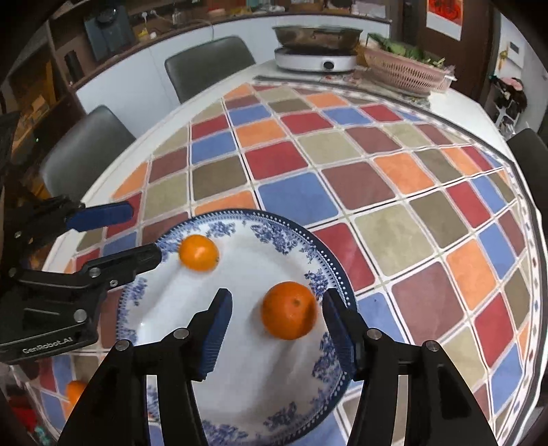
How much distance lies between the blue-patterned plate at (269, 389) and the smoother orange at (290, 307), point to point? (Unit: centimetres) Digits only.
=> 6.9
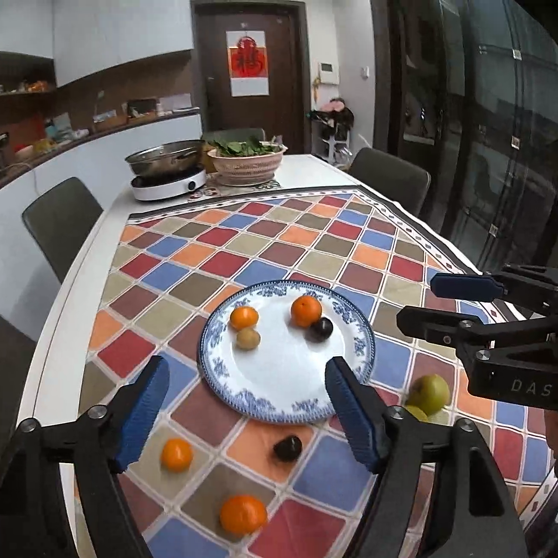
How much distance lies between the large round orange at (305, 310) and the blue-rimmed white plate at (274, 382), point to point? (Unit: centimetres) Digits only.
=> 9.9
